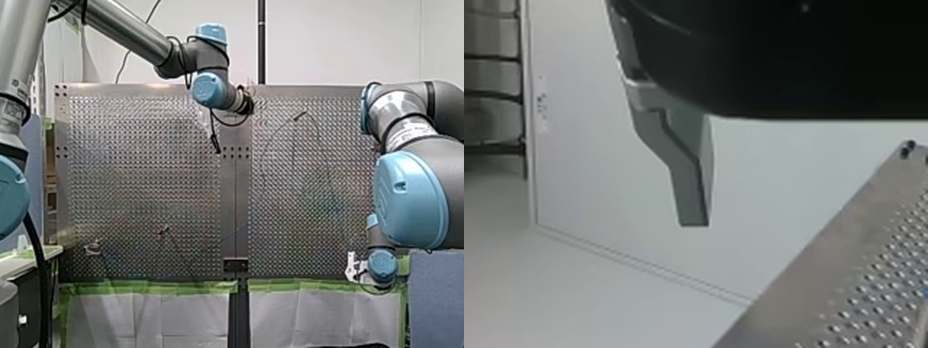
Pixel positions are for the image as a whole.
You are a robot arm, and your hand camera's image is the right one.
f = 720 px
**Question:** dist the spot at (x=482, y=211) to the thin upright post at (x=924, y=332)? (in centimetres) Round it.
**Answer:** approx 178 centimetres

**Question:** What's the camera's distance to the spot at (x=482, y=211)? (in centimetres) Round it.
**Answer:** Close to 202 centimetres.

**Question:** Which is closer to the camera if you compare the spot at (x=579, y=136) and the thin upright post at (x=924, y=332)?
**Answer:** Going with the thin upright post at (x=924, y=332).

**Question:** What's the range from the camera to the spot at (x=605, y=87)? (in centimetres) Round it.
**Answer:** 165 centimetres, roughly.

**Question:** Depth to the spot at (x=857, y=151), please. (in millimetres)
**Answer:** It's about 1382 millimetres away.

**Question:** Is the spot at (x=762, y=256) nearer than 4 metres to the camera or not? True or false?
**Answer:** True.

